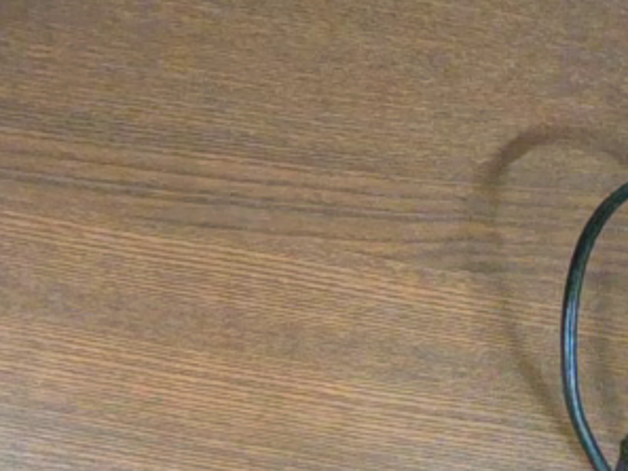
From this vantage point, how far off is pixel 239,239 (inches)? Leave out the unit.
11.5
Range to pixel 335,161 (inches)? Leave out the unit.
11.8
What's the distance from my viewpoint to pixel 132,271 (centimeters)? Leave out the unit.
28.9
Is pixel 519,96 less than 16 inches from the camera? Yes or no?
Yes.
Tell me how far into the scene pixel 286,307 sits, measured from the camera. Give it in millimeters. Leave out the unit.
292
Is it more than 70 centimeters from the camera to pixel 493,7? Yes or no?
No.
